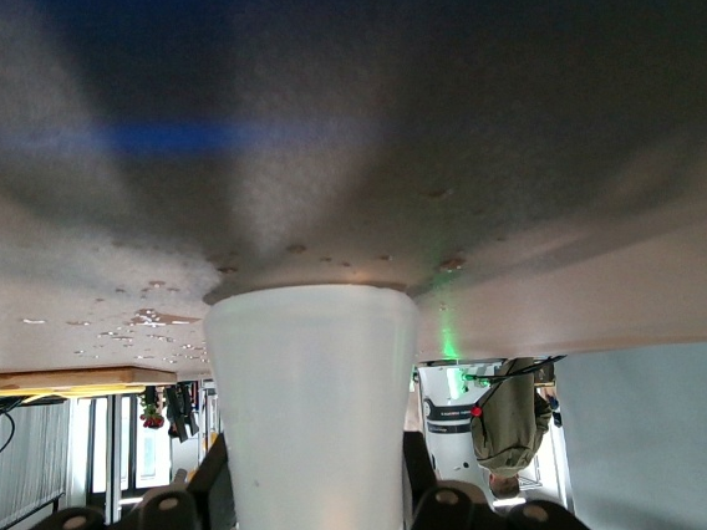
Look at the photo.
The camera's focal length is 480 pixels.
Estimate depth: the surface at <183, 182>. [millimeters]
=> 63 mm
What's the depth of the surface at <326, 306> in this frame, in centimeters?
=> 12.3 cm
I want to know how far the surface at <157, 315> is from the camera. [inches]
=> 6.6 in
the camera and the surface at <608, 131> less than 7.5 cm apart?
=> Yes
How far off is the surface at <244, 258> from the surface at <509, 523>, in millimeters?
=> 83 mm
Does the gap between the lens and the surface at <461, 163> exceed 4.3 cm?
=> Yes
